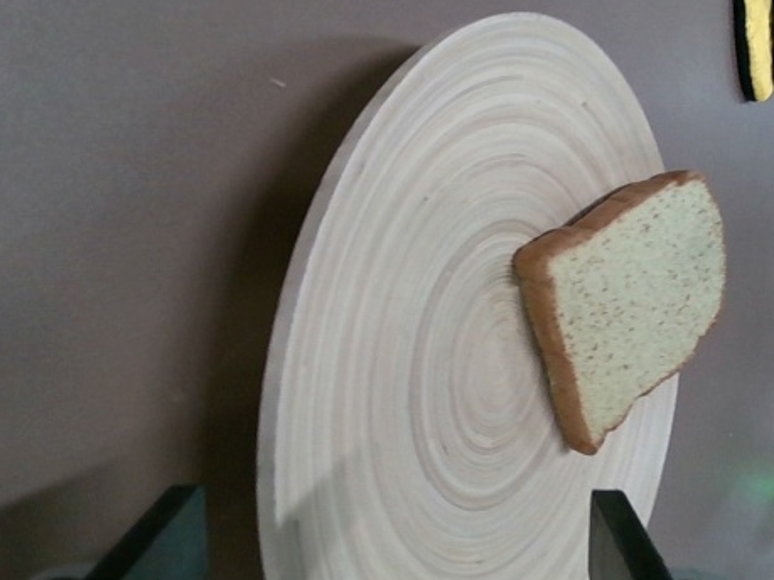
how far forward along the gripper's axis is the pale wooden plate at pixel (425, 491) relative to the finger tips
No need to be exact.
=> 4 inches in the pointing direction.
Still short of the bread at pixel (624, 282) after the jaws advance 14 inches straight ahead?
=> No
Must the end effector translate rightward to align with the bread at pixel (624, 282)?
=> Yes
